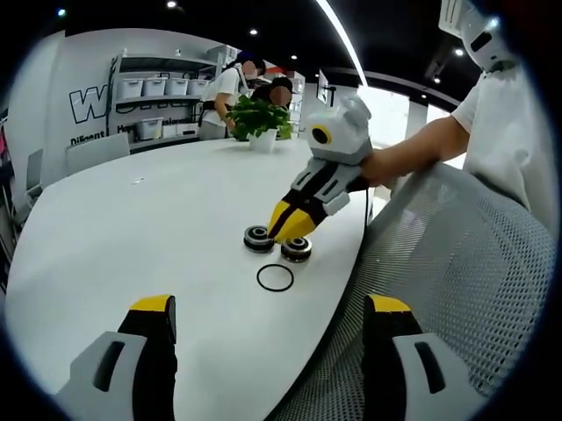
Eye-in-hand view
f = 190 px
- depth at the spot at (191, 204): 0.35 metres
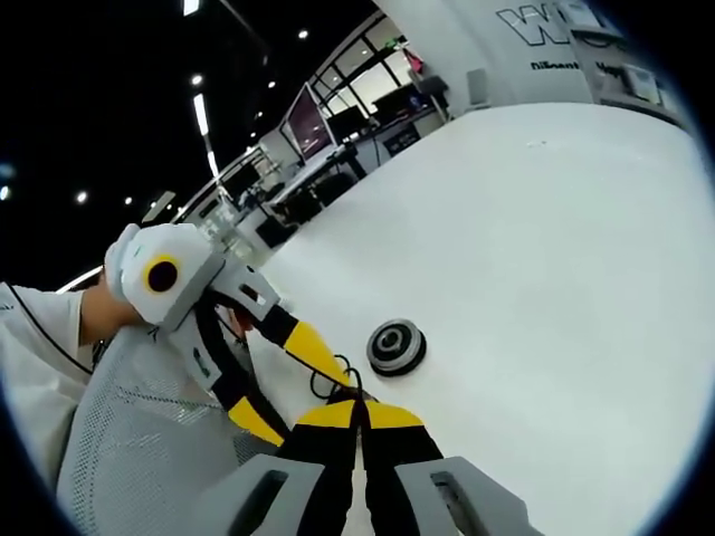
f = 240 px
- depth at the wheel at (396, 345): 0.16 metres
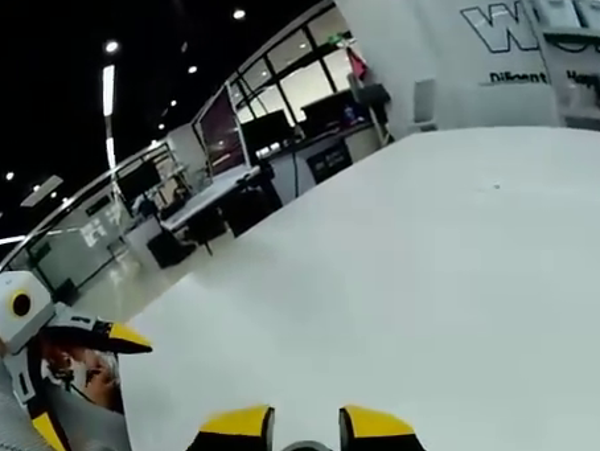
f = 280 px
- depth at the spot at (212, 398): 0.21 metres
